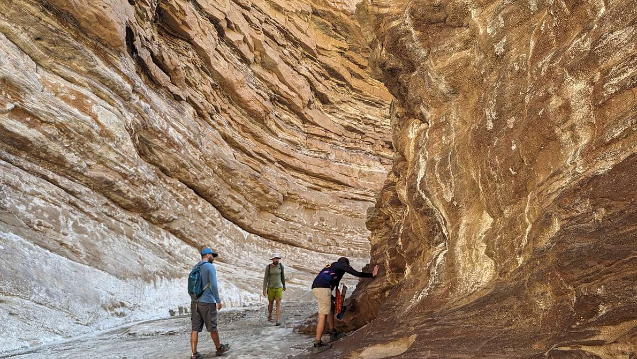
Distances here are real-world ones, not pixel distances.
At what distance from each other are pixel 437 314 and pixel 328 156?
778 inches

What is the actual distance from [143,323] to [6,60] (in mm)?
7094

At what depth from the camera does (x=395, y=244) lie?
6.70 meters

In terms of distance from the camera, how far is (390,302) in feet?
17.9

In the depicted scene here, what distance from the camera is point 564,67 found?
3.60 metres

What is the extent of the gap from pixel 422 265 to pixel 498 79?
240 cm

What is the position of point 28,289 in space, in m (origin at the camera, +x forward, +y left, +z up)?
(7.41, 5.29, -2.00)

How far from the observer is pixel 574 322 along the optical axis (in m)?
2.89

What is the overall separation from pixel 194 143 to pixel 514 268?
43.5 ft

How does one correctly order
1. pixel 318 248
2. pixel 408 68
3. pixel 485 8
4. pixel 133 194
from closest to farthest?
pixel 485 8, pixel 408 68, pixel 133 194, pixel 318 248

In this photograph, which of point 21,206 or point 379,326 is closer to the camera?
point 379,326

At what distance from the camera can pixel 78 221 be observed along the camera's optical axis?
1002 cm

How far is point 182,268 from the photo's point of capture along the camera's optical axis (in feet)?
40.3

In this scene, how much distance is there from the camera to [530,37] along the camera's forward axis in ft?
13.9

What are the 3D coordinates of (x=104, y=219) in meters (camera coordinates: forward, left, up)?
(10.87, 5.69, -1.06)

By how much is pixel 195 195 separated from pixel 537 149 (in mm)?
12699

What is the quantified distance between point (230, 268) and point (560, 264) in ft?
40.8

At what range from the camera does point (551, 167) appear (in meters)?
3.64

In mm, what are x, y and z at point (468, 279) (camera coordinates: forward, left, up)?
(4259, -1540, -1027)

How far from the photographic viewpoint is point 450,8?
209 inches

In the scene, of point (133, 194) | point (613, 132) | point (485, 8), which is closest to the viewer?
point (613, 132)

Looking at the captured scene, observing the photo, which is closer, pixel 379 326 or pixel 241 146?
pixel 379 326

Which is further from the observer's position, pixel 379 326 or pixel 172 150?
pixel 172 150
